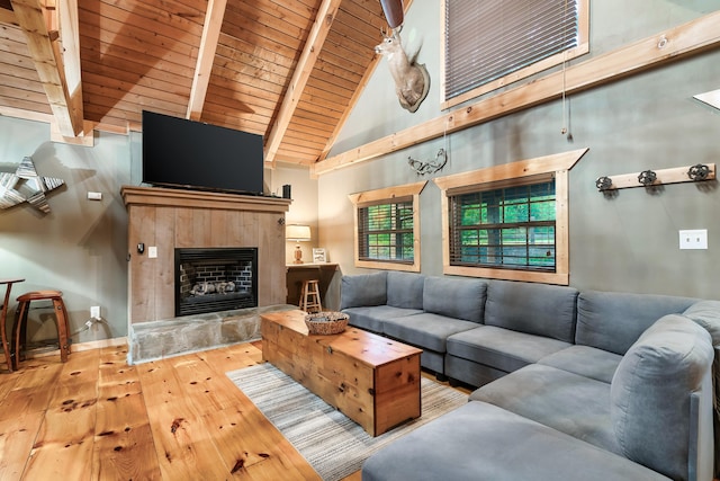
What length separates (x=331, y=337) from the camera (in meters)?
2.61

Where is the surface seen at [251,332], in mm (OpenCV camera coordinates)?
(-1349, 1146, 4184)

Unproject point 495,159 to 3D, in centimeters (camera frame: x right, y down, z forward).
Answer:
(139, -83, 344)

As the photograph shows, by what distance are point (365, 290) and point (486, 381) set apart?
74.6 inches

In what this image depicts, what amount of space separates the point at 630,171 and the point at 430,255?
210 centimetres

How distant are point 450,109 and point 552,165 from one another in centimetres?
141

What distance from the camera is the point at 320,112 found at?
5297 millimetres

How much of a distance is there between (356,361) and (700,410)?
5.11 ft

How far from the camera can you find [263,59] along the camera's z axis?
4359mm

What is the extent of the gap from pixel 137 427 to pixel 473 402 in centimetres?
217

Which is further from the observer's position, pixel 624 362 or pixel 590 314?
pixel 590 314

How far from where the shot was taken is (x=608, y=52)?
2.63m

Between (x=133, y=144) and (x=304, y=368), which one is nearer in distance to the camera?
(x=304, y=368)

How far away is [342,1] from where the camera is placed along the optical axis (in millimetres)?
4242

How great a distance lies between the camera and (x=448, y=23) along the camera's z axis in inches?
156

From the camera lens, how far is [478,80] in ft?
11.9

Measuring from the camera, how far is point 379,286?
425 cm

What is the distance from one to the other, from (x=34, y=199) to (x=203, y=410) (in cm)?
313

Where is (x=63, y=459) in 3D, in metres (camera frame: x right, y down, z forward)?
(-1.69, 1.25, 1.92)

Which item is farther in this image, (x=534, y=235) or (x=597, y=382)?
(x=534, y=235)

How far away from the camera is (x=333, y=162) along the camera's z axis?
564 centimetres

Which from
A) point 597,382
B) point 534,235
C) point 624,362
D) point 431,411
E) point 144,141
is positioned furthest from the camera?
point 144,141

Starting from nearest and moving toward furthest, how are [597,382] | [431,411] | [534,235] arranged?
1. [597,382]
2. [431,411]
3. [534,235]
